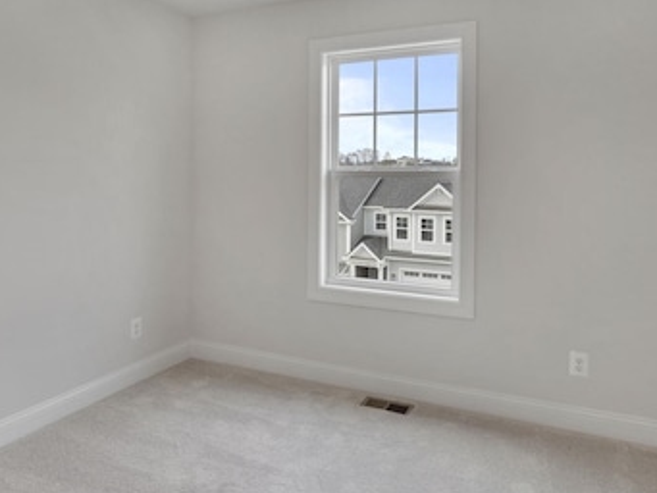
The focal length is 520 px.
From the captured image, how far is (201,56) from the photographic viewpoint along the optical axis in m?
3.63

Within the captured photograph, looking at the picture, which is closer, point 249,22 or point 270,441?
point 270,441

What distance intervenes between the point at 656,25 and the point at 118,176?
10.1ft

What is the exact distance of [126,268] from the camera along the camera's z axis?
336cm

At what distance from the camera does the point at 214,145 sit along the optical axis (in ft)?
12.0

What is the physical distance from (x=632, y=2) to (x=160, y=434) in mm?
3217

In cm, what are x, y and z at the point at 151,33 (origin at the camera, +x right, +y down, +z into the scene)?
(-116, -140, 330)

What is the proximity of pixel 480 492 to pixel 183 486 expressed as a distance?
4.12ft

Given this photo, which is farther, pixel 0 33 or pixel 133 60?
pixel 133 60

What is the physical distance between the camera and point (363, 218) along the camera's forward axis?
3406 millimetres

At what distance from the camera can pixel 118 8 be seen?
3046mm

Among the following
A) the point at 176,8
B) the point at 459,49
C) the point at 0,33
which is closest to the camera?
the point at 0,33

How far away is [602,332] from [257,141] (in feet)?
7.70

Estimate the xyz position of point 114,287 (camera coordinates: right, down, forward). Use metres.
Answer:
(-1.31, 0.23, 3.29)

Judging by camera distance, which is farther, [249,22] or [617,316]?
[249,22]

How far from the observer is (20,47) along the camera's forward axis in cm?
256

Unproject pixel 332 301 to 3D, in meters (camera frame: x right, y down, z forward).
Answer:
(0.03, 0.33, 3.41)

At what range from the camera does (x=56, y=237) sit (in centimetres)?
289

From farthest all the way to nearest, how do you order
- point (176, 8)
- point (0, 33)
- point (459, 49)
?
point (176, 8) > point (459, 49) > point (0, 33)

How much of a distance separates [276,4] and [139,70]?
3.25 ft

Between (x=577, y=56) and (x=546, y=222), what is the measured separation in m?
0.88

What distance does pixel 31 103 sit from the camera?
2.65m

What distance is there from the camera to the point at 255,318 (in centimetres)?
368
